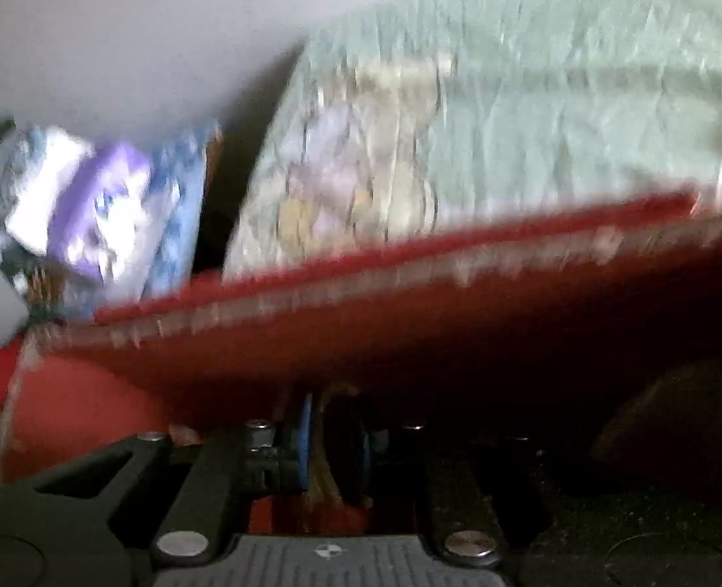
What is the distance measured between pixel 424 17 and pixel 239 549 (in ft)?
1.427

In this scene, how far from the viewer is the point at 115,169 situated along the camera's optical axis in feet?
1.551

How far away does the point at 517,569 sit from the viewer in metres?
0.053

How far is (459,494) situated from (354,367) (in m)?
0.095

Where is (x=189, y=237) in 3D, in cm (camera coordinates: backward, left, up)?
(-44.2, 16.1, 5.3)

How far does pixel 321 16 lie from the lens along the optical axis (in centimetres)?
45.6

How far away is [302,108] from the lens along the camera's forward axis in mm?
400

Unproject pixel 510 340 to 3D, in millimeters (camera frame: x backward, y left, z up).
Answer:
(-131, -41, -13)

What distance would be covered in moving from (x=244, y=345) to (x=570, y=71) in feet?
0.868

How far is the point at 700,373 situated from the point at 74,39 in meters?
0.688

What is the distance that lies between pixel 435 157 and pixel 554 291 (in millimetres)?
213

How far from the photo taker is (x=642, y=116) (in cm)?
23.7

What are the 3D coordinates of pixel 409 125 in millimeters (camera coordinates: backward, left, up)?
(-325, -35, 116)

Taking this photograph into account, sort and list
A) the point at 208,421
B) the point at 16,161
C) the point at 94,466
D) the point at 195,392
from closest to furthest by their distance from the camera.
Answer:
1. the point at 94,466
2. the point at 195,392
3. the point at 208,421
4. the point at 16,161

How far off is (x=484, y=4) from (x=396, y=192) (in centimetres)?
20.4

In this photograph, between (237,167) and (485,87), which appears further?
(237,167)

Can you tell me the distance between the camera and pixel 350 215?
315mm

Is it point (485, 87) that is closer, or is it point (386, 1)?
point (485, 87)

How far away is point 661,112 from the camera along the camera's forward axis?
231 mm

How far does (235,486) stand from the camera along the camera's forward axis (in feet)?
0.239

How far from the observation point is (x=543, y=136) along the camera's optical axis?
267 mm

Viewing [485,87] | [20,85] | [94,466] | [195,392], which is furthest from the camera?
[20,85]
